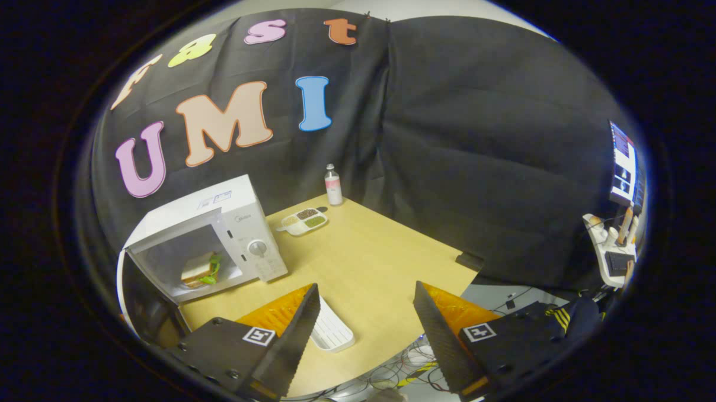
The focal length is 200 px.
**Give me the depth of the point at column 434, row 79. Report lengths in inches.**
Relative to the camera, the point at column 434, row 79 sits at a depth of 26.0 inches.

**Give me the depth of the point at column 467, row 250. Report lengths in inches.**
Relative to the camera, the point at column 467, row 250 sits at a depth of 37.0 inches.

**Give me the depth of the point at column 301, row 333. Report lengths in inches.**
Relative to the camera, the point at column 301, row 333 sits at a depth of 3.3 inches.

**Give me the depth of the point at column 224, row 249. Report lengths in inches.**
Relative to the camera, the point at column 224, row 249 sits at a depth of 19.0 inches.

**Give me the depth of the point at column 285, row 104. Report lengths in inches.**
Relative to the camera, the point at column 285, row 104 sits at a depth of 25.5 inches.

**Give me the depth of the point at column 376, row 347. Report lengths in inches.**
Relative to the camera, the point at column 376, row 347 sits at a depth of 9.8 inches.

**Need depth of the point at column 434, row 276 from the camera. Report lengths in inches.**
From where the picture was taken, the point at column 434, row 276 is about 16.0 inches away.

